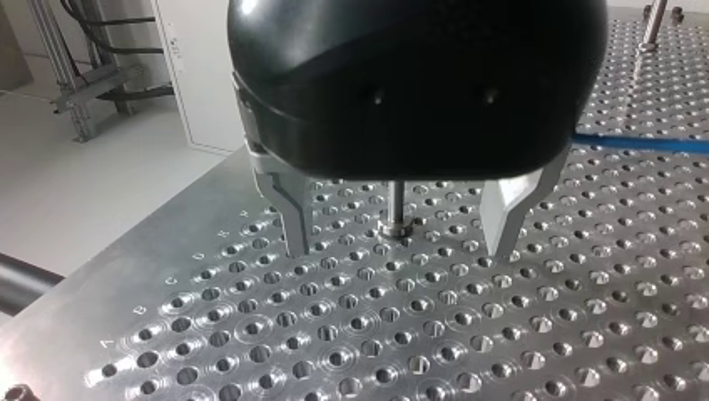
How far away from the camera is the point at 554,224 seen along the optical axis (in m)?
0.270

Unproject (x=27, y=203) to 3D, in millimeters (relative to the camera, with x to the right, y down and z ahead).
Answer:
(-990, -39, 1516)

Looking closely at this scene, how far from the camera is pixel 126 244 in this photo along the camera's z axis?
0.264 meters

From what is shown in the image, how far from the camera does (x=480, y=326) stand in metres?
0.215

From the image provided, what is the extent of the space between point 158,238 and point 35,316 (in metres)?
0.066

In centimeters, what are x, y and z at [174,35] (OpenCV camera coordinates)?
(-55.0, -53.5, 151.2)

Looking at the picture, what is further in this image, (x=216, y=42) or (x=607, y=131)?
(x=216, y=42)

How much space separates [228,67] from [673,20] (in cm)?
122.3

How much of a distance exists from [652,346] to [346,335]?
12.3cm

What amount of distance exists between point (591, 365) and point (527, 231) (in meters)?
0.084

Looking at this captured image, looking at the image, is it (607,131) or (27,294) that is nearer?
(27,294)

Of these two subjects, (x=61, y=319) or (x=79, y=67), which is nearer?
(x=61, y=319)

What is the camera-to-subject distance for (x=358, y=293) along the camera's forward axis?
23.2 cm

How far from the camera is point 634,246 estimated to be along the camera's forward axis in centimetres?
25.4

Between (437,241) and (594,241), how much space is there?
0.079 metres

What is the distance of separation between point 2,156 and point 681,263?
6.756ft

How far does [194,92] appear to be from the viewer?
1610mm

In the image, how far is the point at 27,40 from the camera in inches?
84.23

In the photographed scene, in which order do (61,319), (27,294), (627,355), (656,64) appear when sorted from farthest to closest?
(656,64), (27,294), (61,319), (627,355)

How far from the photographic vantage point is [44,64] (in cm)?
218.1

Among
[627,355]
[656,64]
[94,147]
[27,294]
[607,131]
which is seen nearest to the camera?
[627,355]

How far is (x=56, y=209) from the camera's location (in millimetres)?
1484

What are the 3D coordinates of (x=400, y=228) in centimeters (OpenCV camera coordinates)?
(2.1, 0.6, 26.4)
